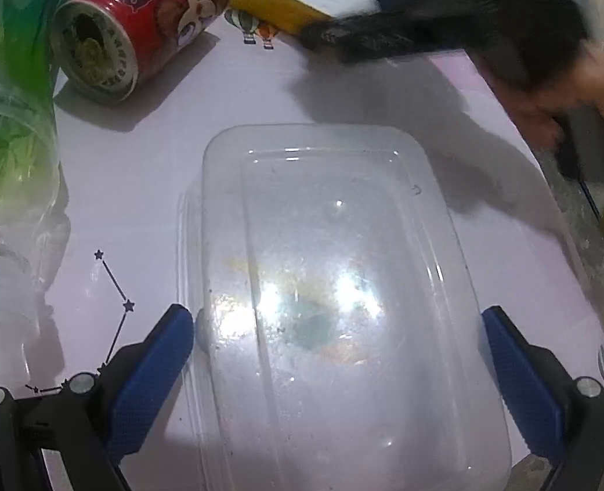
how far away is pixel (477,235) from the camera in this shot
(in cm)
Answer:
Estimated at 18.5 centimetres.
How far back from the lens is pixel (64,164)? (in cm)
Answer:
13.7 centimetres, roughly.
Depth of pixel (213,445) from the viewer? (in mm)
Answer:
It's roughly 108 millimetres from the lens.
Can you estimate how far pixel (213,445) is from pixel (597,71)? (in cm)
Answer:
Straight line: 22.8 centimetres.
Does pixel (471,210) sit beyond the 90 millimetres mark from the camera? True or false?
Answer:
true
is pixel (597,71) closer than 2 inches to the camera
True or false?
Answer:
false
